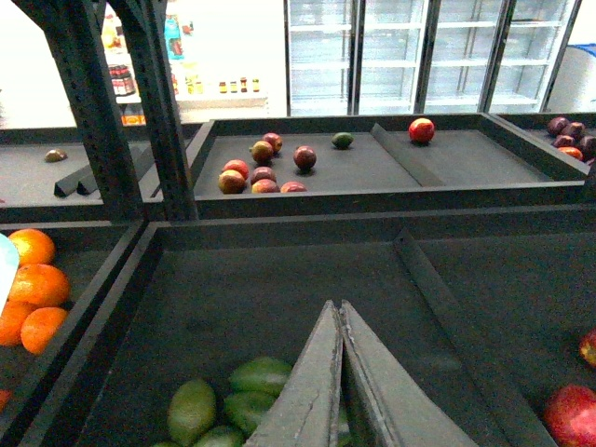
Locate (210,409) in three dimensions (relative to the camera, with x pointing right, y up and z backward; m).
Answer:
(-0.117, -0.242, -0.492)

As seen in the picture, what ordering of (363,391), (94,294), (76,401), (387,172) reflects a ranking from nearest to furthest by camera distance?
(363,391) → (76,401) → (94,294) → (387,172)

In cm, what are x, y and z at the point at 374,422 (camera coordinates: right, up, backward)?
(1.4, -3.5, -6.6)

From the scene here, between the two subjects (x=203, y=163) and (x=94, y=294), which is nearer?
(x=94, y=294)

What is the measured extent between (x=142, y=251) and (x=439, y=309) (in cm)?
60.3

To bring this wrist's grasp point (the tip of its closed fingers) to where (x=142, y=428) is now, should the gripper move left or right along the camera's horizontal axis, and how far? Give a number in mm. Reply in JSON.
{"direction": "left", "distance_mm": 217}

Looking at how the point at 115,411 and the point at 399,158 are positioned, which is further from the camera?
the point at 399,158

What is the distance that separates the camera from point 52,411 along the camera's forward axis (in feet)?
1.528

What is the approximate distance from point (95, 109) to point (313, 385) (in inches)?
33.74

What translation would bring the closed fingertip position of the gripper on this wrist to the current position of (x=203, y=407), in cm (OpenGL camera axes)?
(-13.3, -21.4, -38.5)

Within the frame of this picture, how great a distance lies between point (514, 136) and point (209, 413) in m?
1.367

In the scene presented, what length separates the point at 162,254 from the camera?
0.855 meters

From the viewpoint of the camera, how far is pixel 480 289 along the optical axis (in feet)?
2.425

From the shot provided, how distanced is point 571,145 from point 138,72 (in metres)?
1.426

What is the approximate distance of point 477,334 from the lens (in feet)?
1.933

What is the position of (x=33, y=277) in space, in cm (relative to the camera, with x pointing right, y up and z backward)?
(-49.5, -9.2, -68.7)

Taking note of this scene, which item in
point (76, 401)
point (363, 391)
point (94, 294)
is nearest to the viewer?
point (363, 391)

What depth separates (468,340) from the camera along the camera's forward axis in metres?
0.599

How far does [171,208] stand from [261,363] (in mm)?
477

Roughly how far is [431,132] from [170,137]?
1021mm

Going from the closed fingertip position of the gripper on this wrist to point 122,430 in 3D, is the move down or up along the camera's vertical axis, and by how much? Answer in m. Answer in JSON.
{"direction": "down", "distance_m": 0.250}

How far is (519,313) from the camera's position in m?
0.679

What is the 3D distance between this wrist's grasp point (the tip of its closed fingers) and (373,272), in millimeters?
712

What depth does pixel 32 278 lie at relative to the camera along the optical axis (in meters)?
0.685

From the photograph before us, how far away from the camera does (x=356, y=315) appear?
0.088 m

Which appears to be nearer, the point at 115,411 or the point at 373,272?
the point at 115,411

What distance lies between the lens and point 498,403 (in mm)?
503
